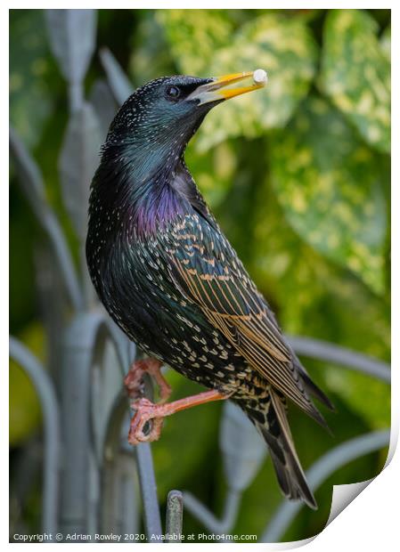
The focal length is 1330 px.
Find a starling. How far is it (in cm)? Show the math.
Pixel: (186, 276)
Edge pixels: (129, 98), (289, 497)
Size in the image = √((289 − 129)² + (497 − 98)²) = 430 px
Physical size ≈ 18.5 cm
Depth = focal length × physical size ÷ size in the image = 1330 × 18.5 ÷ 430 = 57.2 cm
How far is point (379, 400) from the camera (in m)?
0.746
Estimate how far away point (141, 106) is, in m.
0.562
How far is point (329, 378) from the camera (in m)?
0.767
